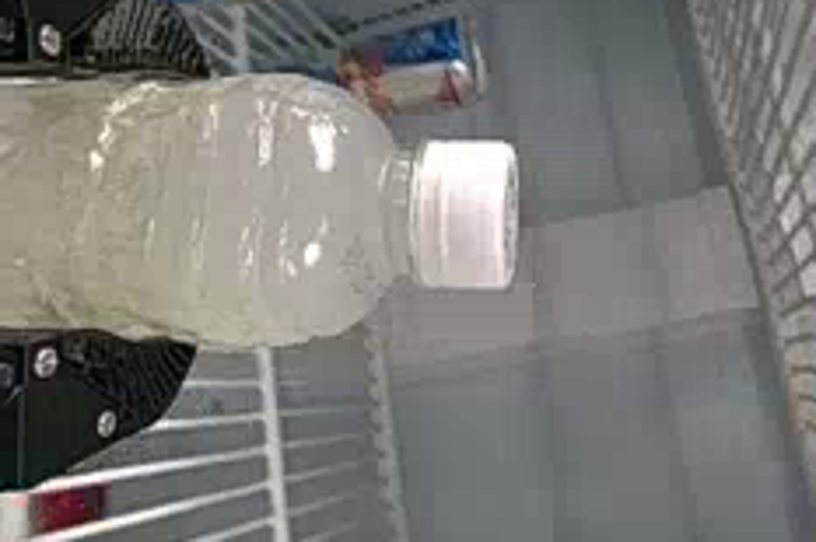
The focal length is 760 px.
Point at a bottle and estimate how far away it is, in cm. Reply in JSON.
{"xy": [204, 211], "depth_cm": 14.0}
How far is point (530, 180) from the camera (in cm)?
57.0
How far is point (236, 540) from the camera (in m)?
0.544
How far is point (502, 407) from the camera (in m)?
0.540
